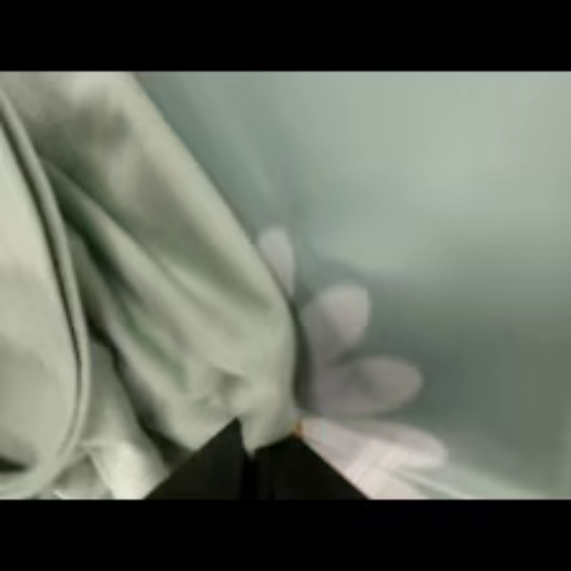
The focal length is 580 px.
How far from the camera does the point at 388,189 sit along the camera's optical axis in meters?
0.120

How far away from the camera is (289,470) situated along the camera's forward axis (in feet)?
0.483

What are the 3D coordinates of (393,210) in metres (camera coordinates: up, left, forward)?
(0.022, -0.030, 0.122)

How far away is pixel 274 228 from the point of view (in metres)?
0.141

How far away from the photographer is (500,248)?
0.368 ft

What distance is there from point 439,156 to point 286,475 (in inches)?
3.23

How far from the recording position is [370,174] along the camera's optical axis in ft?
0.397

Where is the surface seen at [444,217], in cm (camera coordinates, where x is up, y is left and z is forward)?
(2.0, -3.9, 11.6)

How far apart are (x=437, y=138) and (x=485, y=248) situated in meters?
0.023

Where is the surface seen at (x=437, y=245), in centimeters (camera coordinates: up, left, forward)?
(1.5, -3.9, 12.0)

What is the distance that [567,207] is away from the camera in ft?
0.335

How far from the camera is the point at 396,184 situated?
11.9 cm

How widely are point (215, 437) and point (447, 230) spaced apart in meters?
0.087

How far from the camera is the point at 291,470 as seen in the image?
0.147 metres

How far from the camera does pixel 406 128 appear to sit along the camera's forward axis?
112mm
